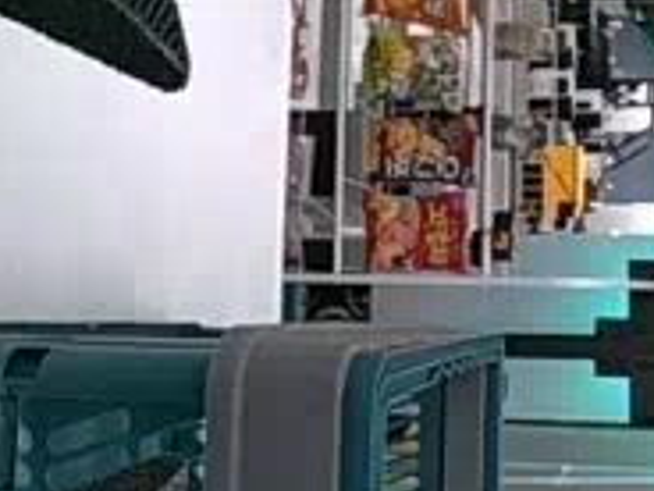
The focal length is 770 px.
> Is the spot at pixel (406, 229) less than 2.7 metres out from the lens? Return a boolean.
True
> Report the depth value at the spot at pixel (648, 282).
1.46 metres
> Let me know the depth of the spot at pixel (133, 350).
0.29 metres
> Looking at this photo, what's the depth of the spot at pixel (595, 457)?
2.11 metres
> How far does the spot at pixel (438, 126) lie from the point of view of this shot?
1.59 metres
